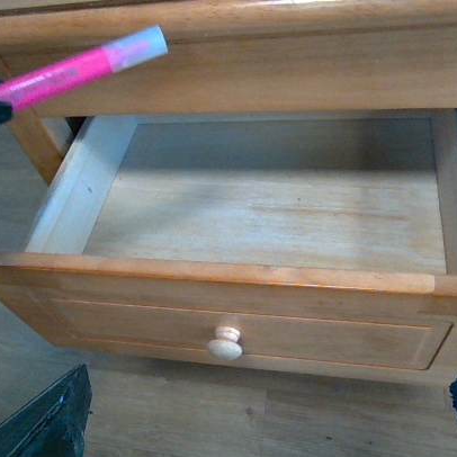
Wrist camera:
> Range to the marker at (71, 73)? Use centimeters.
It's 22 centimeters away.
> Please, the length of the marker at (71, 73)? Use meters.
close to 0.09 meters
